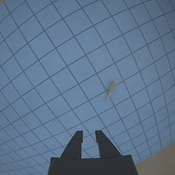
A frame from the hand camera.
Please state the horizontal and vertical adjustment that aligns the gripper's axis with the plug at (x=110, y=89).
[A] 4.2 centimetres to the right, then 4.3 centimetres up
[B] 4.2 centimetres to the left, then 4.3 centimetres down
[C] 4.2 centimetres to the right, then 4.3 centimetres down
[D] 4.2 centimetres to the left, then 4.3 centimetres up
A
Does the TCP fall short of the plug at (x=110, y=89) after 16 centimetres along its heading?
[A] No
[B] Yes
A
